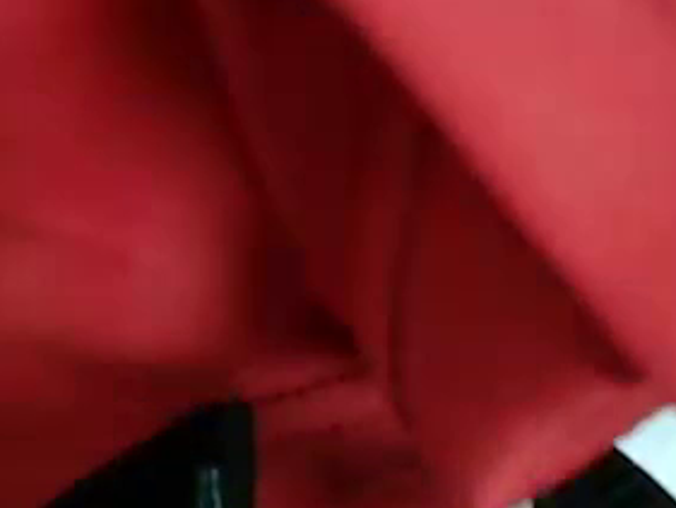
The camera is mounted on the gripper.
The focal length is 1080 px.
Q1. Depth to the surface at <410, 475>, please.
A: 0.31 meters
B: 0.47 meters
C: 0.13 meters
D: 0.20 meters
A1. C: 0.13 meters

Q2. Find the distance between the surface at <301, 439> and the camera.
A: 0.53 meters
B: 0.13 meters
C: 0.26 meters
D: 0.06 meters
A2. B: 0.13 meters

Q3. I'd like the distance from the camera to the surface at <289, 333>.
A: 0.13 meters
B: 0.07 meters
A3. A: 0.13 meters

